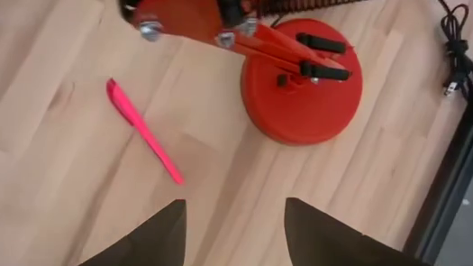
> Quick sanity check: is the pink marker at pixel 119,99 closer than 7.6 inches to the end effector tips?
no
